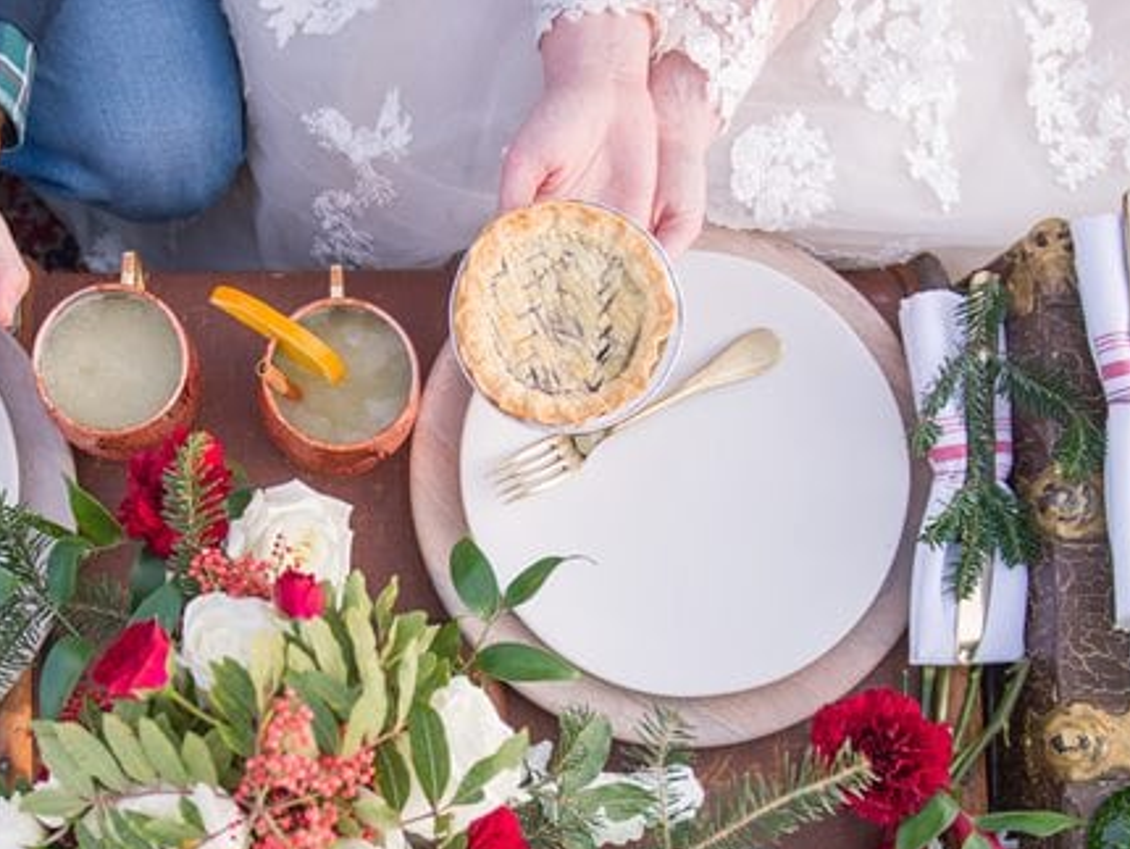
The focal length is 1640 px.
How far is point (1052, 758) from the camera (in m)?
0.96
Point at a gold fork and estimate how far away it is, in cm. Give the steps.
Location: (582, 445)
Edges: (500, 487), (781, 340)
Apparent size = √((781 − 500)² + (487 − 340)²) = 317 px
Physical size ≈ 19.2 cm
Distance from the camera = focal length × physical size / apparent size = 1640 × 19.2 / 317 = 99.3 cm
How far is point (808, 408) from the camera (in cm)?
102.1
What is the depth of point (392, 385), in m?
0.99
